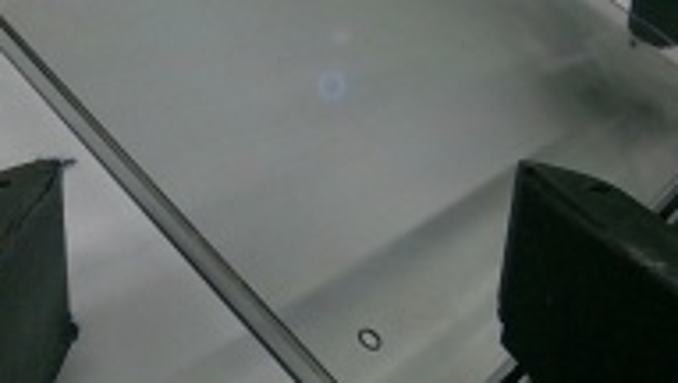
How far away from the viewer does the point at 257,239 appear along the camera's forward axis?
146 mm

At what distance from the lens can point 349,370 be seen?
146mm

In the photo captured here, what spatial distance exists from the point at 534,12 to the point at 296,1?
0.366ft

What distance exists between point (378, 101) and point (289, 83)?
0.028m

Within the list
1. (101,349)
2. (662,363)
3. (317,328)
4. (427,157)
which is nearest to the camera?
(662,363)

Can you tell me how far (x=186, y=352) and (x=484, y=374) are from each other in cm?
7.1

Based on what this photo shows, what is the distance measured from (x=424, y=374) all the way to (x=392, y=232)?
0.101 ft

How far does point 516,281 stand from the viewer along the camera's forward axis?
0.324ft

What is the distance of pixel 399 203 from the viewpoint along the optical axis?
0.178 m

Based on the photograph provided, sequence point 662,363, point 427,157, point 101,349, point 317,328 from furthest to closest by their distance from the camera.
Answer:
1. point 427,157
2. point 317,328
3. point 101,349
4. point 662,363

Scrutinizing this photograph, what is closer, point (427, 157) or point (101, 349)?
point (101, 349)

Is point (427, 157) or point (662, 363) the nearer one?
point (662, 363)

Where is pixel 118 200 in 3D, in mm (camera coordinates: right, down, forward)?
(-38, 2, 130)

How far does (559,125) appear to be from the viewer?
0.796 ft

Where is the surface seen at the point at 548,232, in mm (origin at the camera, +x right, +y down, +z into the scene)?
(23, 5, 91)

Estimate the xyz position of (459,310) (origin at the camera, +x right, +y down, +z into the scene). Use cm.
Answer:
(2.5, 2.6, 17.3)

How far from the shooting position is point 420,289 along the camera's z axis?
0.554 feet

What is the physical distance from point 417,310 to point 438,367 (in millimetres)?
12

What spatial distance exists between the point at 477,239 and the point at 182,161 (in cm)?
7.9

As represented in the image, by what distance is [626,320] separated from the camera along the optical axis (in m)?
0.078

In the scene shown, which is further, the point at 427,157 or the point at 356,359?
the point at 427,157

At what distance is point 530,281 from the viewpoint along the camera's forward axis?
0.095 m

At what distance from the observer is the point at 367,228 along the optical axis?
0.167 m
